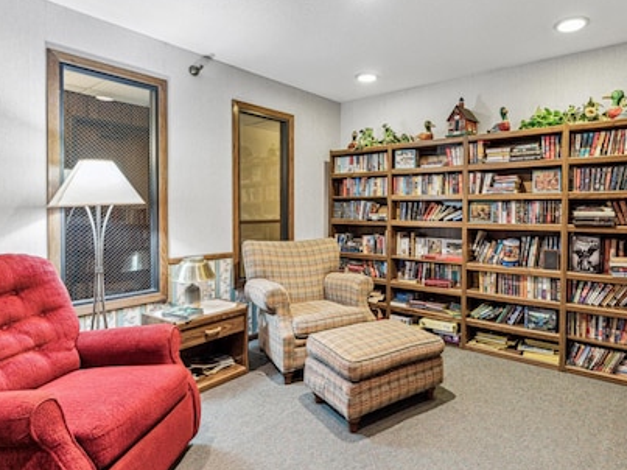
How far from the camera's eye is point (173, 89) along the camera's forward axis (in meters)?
3.08

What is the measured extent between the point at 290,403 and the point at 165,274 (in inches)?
52.5

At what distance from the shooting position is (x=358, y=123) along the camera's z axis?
4214 mm

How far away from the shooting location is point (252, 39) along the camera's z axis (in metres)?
2.81

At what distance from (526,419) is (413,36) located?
8.27 ft

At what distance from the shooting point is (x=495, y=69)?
10.1ft

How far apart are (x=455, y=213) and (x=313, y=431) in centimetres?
208

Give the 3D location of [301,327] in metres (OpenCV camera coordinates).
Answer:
(-0.05, 0.61, 2.71)

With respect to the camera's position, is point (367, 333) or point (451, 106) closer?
point (367, 333)

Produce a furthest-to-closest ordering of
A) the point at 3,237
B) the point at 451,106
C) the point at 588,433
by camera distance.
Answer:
the point at 451,106, the point at 3,237, the point at 588,433

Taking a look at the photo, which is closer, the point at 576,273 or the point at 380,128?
the point at 576,273

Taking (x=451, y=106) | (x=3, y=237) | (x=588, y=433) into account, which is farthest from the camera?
(x=451, y=106)

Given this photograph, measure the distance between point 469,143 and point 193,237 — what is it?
2.36 metres

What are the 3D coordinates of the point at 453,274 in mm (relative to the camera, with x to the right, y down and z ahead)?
(1257, 345, 3325)

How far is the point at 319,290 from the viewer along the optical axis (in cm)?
340

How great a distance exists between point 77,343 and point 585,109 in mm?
3378

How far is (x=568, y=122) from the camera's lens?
8.37 feet

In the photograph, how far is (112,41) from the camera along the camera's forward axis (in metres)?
2.77

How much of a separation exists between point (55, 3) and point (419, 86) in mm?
2782

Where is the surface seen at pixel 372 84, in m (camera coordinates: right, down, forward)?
(0.60, -1.47, 3.67)

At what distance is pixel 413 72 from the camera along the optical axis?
10.7 feet

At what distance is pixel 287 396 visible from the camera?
2592 millimetres

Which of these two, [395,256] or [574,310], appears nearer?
[574,310]
